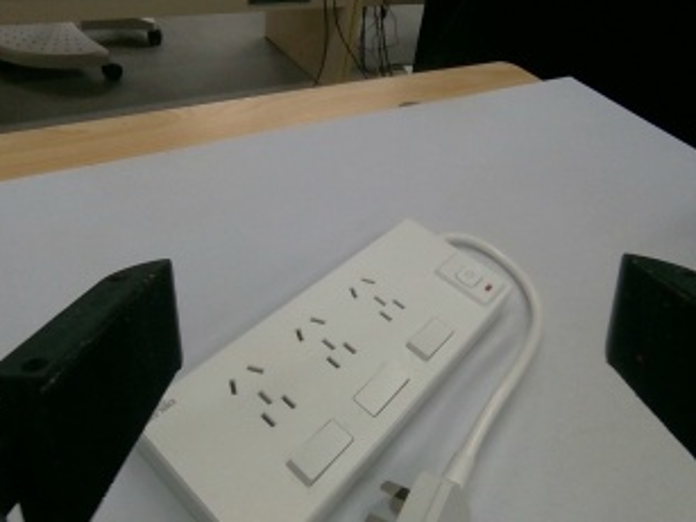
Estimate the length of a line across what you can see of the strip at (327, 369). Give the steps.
Physical size ~ 8.4 cm
Opposite edges: (272, 314), (389, 431)
Size in pixels = sqrt((389 - 272)**2 + (431 - 314)**2) = 165 px
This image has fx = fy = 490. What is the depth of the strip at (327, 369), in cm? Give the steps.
Depth = focal length * physical size / size in pixels = 490 * 8.4 / 165 = 24.9 cm
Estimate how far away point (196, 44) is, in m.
1.952
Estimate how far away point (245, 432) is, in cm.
21.5
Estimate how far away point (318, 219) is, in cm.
36.2
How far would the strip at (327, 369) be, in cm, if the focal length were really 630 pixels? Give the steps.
Depth = focal length * physical size / size in pixels = 630 * 8.4 / 165 = 32.1 cm
